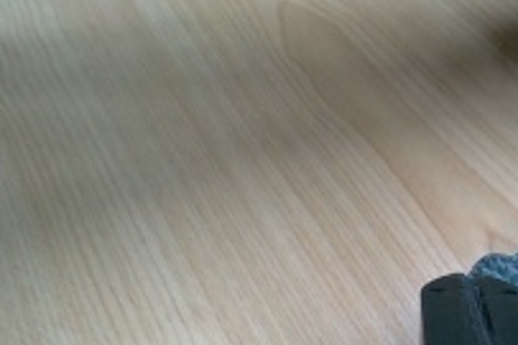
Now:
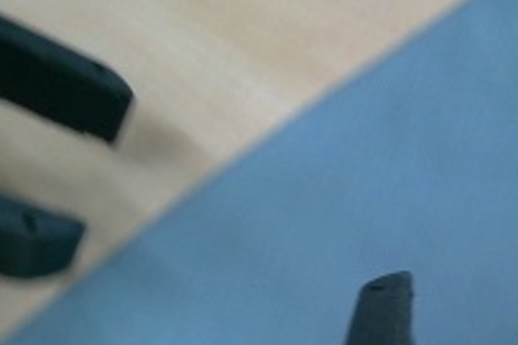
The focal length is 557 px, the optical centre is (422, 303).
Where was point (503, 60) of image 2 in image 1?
out of view
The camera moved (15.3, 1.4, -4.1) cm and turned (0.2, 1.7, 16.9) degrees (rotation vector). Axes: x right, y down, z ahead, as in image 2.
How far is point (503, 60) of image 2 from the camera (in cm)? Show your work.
In image 1: out of view, so can't triangulate
Depth ≈ 21.4 cm
